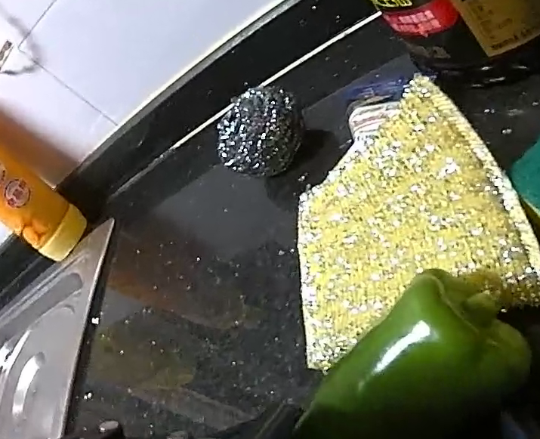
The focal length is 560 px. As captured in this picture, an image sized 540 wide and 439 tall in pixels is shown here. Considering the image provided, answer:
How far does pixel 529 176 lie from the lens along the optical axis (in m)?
0.17

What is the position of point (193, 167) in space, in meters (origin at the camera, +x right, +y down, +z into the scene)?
(-0.059, -0.040, 0.426)

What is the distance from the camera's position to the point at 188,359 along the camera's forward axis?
299 mm

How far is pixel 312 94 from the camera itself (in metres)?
0.36

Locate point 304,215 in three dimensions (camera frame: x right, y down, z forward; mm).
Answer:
(15, -2, 244)

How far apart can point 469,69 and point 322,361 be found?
0.475 ft

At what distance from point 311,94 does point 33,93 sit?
0.850 ft

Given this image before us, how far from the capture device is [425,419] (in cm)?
12.6

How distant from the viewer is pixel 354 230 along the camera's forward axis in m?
0.21

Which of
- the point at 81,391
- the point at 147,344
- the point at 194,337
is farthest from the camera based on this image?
the point at 81,391

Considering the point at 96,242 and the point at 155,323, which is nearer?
the point at 155,323

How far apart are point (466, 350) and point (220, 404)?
0.542ft

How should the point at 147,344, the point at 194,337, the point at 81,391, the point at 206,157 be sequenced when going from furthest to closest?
the point at 206,157 > the point at 81,391 > the point at 147,344 > the point at 194,337

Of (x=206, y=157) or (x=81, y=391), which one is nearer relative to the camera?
(x=81, y=391)

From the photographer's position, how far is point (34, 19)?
400 mm

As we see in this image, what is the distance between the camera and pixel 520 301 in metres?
0.17

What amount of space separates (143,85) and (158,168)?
0.242ft

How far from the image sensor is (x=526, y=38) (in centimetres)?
21.7

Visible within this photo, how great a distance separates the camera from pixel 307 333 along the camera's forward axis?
0.748 feet

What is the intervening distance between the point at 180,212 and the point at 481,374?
0.30m

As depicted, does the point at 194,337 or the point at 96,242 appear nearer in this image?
the point at 194,337

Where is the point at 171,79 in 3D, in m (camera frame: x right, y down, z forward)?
(-0.081, -0.112, 0.439)

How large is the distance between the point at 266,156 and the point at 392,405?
20.2 centimetres
